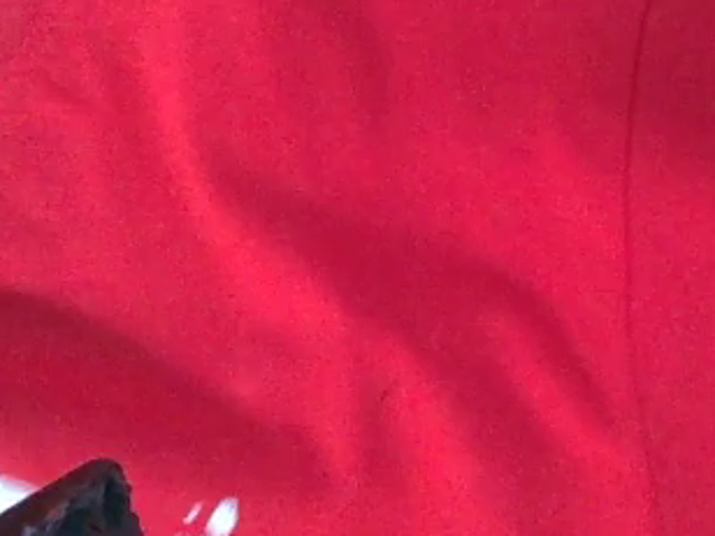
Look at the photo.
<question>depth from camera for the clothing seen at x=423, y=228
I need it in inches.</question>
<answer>7.3 in</answer>
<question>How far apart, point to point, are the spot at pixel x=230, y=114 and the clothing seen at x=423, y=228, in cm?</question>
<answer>4.9 cm</answer>
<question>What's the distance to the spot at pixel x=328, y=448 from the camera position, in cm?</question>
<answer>18.7 cm</answer>
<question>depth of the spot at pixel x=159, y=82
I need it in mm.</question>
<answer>200 mm</answer>
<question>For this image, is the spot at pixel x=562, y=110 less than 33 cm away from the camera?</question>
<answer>yes</answer>
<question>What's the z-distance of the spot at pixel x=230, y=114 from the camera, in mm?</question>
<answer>197 mm</answer>
